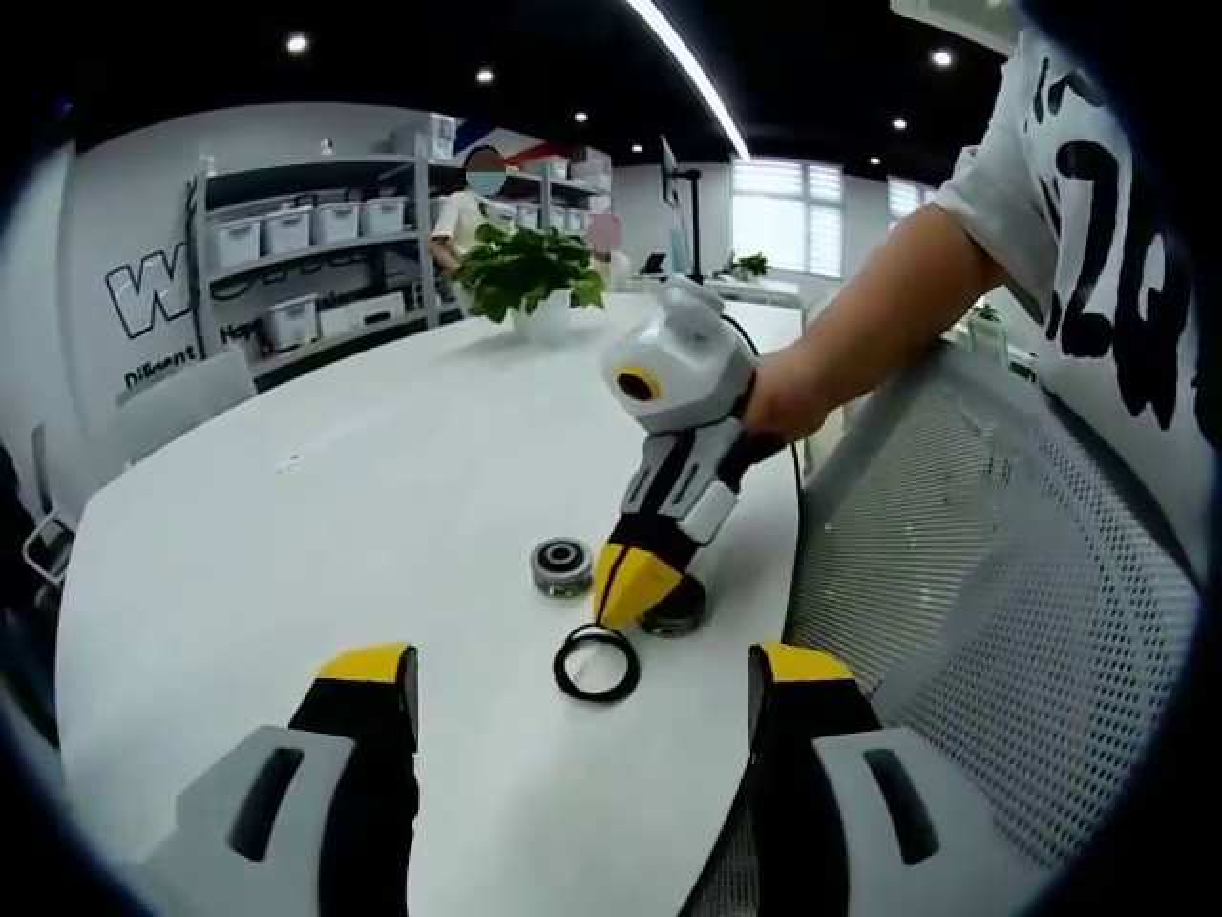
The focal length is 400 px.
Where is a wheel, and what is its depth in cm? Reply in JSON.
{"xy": [558, 566], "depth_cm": 25.3}
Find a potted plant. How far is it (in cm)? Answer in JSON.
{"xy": [520, 277], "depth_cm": 81.9}
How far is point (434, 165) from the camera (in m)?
1.97
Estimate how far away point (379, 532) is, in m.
0.31
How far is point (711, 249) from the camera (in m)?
4.71
